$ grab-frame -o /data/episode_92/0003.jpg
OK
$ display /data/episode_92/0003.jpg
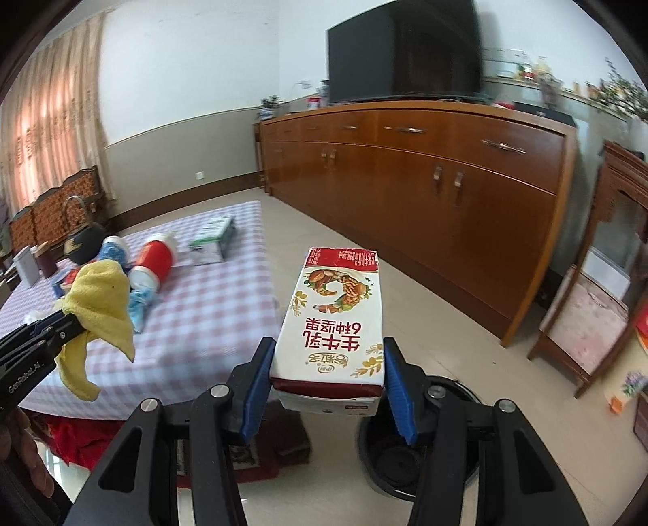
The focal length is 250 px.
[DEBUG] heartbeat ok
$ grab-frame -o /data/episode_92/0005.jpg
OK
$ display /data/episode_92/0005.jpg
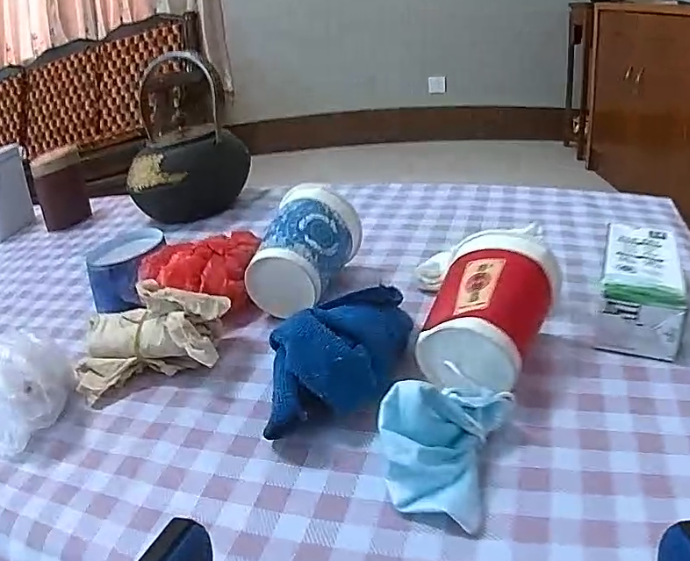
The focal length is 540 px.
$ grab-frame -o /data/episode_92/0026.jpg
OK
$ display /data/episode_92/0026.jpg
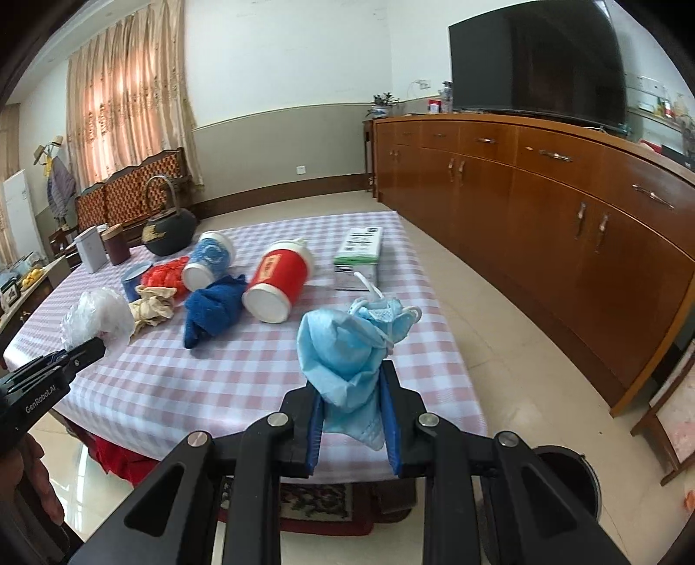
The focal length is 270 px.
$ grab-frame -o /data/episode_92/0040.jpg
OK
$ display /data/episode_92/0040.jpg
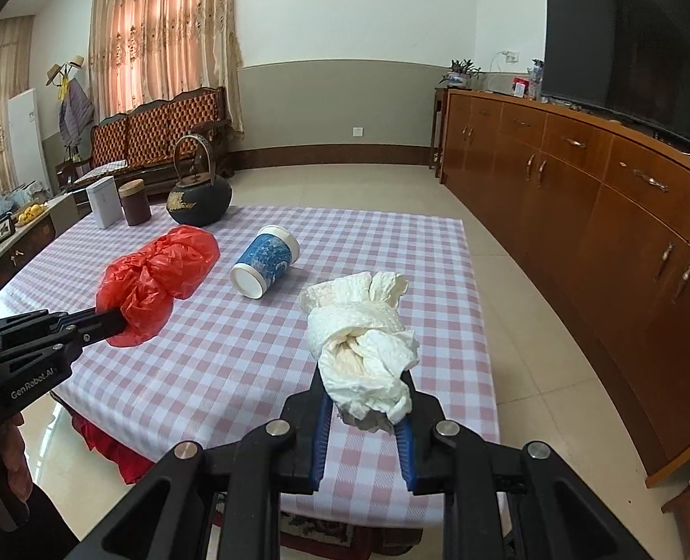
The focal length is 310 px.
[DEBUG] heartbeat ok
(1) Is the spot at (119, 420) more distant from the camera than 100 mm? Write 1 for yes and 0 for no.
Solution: 1
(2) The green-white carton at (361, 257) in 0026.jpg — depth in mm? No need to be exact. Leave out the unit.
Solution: 316
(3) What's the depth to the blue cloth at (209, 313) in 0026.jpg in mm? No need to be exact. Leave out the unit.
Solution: 253
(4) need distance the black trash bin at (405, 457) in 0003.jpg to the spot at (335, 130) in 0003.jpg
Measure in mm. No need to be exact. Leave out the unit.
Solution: 1380
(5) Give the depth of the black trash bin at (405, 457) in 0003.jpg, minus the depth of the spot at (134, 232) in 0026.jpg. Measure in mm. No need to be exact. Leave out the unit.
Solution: -1177
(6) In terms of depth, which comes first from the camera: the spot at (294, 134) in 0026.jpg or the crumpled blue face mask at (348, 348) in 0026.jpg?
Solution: crumpled blue face mask at (348, 348) in 0026.jpg
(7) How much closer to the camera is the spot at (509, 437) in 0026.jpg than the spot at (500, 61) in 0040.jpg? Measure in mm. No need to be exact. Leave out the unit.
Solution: 1572
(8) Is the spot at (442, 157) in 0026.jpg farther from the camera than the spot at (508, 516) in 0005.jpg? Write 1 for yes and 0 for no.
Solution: 1
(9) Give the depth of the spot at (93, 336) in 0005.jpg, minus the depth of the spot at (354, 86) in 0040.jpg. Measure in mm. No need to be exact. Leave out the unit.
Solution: -1850
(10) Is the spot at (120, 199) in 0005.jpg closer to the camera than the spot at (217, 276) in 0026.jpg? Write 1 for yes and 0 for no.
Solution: 0
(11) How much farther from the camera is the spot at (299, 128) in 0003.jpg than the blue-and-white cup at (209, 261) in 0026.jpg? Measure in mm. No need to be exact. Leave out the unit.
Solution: 1074
